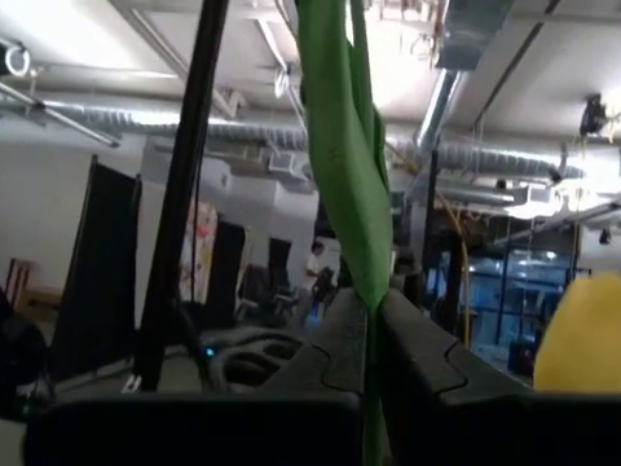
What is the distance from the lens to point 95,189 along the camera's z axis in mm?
3205

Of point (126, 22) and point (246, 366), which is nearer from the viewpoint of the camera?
point (246, 366)

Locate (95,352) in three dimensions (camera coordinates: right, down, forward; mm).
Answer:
(-1697, 947, 3394)

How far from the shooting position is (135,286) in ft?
12.25

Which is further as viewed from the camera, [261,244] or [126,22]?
[261,244]

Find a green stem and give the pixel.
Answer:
[347,194]

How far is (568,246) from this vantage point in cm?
497.2

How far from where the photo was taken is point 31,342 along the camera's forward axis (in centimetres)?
73.7

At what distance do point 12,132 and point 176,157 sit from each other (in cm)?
556.7

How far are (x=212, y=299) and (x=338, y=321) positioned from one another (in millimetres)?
4742

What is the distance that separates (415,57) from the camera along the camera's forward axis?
3.19m

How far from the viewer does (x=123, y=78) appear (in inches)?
176.53

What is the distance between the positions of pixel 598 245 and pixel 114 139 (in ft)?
19.28

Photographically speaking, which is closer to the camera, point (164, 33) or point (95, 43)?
point (164, 33)

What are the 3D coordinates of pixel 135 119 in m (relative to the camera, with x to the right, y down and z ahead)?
(-1.940, -1.256, 4.770)

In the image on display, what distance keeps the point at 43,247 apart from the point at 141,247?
1.78m

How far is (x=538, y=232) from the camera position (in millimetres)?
5082

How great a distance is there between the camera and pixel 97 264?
332.6 centimetres
